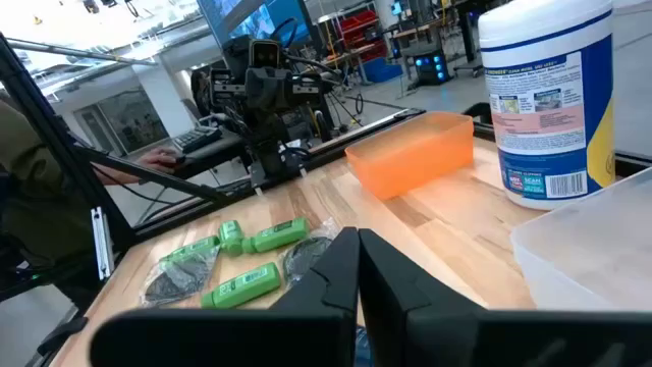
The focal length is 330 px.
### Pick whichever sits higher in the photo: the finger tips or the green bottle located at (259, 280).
The finger tips

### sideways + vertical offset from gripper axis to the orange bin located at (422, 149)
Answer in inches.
4.9 in to the right; 2.4 in down

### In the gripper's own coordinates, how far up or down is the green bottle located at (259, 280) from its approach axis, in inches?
7.4 in down

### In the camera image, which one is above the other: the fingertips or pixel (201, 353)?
The fingertips

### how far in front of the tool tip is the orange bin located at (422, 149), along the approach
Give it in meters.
Roughly 0.365 m

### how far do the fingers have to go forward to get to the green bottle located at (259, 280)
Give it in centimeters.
Roughly 23.0 cm

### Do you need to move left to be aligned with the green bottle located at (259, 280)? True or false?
True

